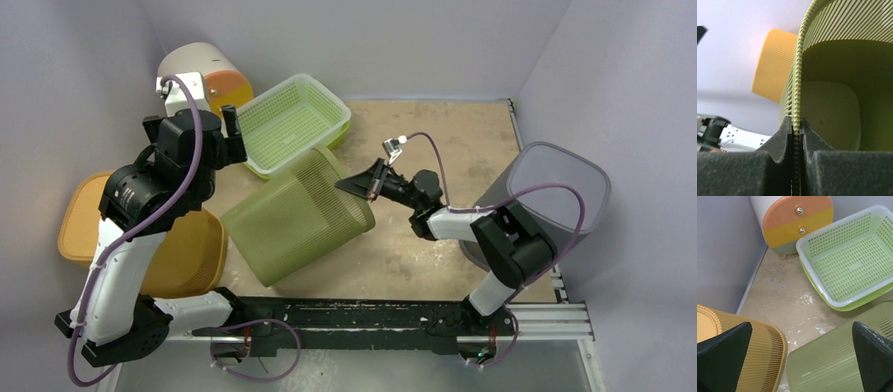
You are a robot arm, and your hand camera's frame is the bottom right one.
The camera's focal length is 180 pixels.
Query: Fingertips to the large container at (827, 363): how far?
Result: Approx. 19.7 cm
